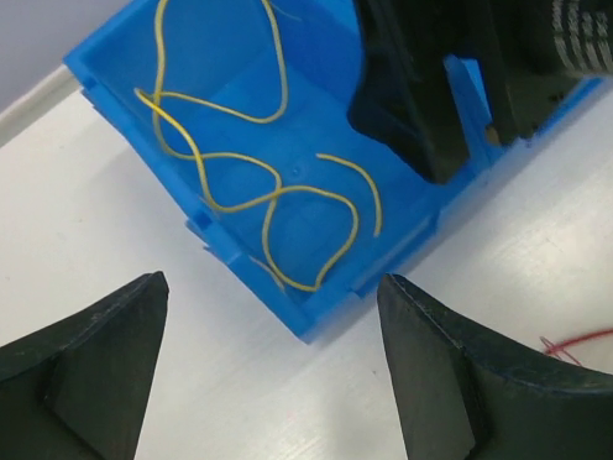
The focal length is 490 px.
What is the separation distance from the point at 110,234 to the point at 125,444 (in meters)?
0.306

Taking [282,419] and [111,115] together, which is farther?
[282,419]

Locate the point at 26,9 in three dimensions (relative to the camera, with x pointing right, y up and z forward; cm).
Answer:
(-25.5, 20.1, 42.7)

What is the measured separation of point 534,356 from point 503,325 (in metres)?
0.241

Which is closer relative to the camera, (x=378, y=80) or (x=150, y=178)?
(x=378, y=80)

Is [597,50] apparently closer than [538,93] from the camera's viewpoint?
Yes

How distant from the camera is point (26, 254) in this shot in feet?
1.322

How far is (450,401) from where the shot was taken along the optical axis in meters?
0.089

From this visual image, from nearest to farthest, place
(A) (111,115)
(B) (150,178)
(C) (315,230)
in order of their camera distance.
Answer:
(A) (111,115), (C) (315,230), (B) (150,178)

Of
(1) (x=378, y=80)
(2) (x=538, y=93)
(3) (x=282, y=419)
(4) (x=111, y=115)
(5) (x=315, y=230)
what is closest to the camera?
(2) (x=538, y=93)

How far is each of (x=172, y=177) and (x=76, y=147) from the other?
0.735ft

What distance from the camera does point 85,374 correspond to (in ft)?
0.305

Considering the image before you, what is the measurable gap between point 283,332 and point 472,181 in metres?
0.158

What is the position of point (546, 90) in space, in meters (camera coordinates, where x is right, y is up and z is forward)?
(0.090, 0.052, 0.182)

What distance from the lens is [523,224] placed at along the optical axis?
32.7 centimetres

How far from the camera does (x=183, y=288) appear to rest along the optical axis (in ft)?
1.186

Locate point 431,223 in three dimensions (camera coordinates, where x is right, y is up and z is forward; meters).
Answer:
(0.076, 0.004, 0.295)

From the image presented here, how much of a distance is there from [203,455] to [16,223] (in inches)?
10.43

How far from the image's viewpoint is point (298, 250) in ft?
1.142

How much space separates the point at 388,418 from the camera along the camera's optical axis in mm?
301

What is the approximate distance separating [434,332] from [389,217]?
24.9 cm

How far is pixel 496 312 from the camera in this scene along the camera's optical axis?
311mm

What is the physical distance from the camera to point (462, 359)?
3.27 inches
